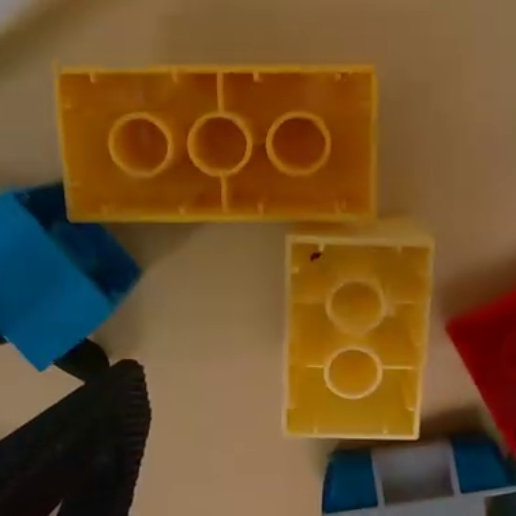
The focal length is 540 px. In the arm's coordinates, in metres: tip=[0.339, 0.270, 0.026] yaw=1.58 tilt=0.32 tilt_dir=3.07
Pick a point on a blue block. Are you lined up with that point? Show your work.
Blue block: pixel (44, 276)
Spot straight below the gripper: (333, 329)
Gap right in the picture ≈ -0.060 m
Gap up in the picture ≈ 0.016 m
Picture right, in the arm's axes = (cos(yaw), sin(yaw)) = (cos(1.58), sin(1.58)) = (-0.009, 1.000)
Picture up, in the arm's axes = (-sin(yaw), cos(yaw)) = (-1.000, -0.009)
Move = gap right · picture right + gap up · picture up = -0.060 · (-0.009, 1.000) + 0.016 · (-1.000, -0.009) = (-0.015, -0.060) m
New position = tip + move = (0.339, 0.270) + (-0.015, -0.060) = (0.324, 0.210) m
Length of the move = √((-0.015)² + (-0.060)²) = 0.062 m
Lined up (within 0.02 m)? 0.062 ≥ 0.02, so no
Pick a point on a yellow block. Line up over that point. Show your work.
Yellow block: pixel (175, 144)
Spot straight below the gripper: (333, 329)
Gap right in the picture ≈ -0.034 m
Gap up in the picture ≈ 0.042 m
Picture right, in the arm's axes = (cos(yaw), sin(yaw)) = (cos(1.58), sin(1.58)) = (-0.009, 1.000)
Picture up, in the arm's axes = (-sin(yaw), cos(yaw)) = (-1.000, -0.009)
Move = gap right · picture right + gap up · picture up = -0.034 · (-0.009, 1.000) + 0.042 · (-1.000, -0.009) = (-0.042, -0.034) m
New position = tip + move = (0.339, 0.270) + (-0.042, -0.034) = (0.297, 0.236) m
Length of the move = √((-0.042)² + (-0.034)²) = 0.054 m
Lined up already (within 0.02 m)? 0.054 ≥ 0.02, so no
